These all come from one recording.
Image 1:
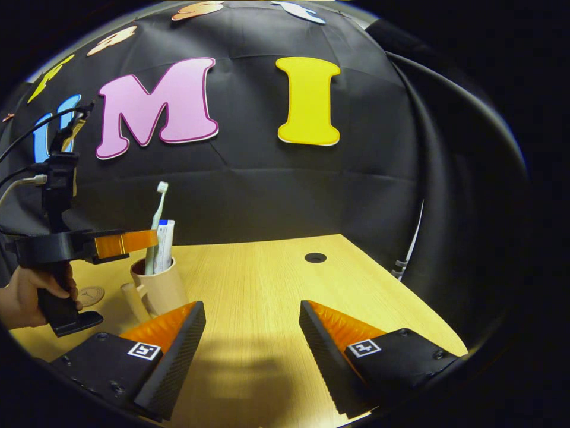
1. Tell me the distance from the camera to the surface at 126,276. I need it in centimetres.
Around 32.8 cm
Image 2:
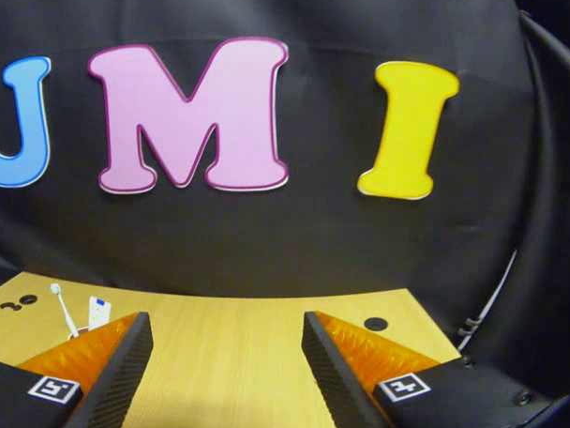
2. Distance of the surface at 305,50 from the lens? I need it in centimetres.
Around 46.2 cm
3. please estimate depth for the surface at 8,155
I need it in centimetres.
Around 43.2 cm
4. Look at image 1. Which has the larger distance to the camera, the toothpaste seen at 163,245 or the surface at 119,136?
The surface at 119,136
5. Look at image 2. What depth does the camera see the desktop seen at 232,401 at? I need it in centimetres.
Around 41.5 cm
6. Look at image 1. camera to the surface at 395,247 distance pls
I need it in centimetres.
Around 65.2 cm
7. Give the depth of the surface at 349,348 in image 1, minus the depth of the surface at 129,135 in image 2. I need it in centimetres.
-40.6 cm
